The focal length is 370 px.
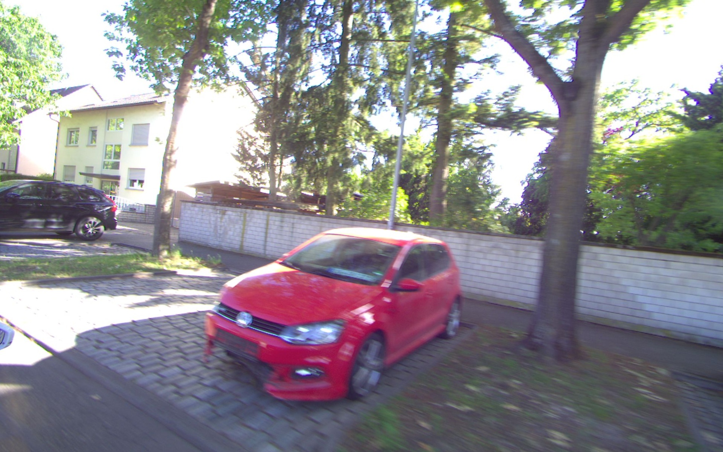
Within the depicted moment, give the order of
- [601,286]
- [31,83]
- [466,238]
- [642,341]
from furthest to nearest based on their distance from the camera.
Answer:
[31,83], [466,238], [601,286], [642,341]

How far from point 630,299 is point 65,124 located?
37.5 meters

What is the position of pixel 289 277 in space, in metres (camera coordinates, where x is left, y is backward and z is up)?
(0.72, -3.65, -0.39)

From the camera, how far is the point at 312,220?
1028cm

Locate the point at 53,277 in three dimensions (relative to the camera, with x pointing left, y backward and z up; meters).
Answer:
(5.29, -6.34, -0.68)

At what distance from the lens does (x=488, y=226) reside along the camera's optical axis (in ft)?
26.6

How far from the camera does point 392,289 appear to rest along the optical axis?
12.2ft

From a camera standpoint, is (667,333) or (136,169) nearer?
(667,333)

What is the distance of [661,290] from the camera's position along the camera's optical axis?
6382mm

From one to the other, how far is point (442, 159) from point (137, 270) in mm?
7084

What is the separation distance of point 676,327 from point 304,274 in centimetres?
647

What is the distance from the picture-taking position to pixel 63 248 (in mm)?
10010

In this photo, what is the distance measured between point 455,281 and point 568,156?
6.91ft

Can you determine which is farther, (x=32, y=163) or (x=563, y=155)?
(x=32, y=163)

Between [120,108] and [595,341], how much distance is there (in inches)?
1129

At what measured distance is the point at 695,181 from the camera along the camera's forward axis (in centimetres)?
709

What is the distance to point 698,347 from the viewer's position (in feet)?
19.9

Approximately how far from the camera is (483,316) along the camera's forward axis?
6600mm

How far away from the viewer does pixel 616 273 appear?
670 centimetres

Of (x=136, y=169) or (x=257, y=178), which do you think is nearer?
(x=257, y=178)

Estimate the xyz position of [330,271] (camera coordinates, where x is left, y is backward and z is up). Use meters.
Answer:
(0.34, -3.92, -0.35)

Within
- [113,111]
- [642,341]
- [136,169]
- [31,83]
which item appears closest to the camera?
[642,341]

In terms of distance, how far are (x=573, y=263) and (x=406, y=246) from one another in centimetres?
192
